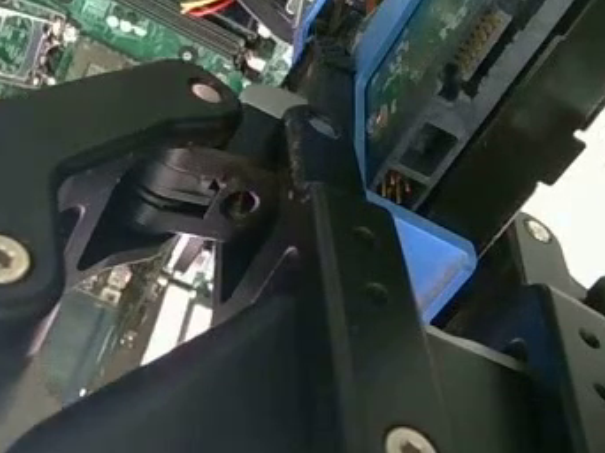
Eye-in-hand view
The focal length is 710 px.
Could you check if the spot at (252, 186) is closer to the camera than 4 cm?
nope
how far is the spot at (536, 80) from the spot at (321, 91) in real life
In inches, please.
about 2 in
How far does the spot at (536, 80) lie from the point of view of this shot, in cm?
about 10 cm
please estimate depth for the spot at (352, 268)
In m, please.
about 0.08 m
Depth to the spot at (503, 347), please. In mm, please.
about 101 mm
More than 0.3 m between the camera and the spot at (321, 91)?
nope
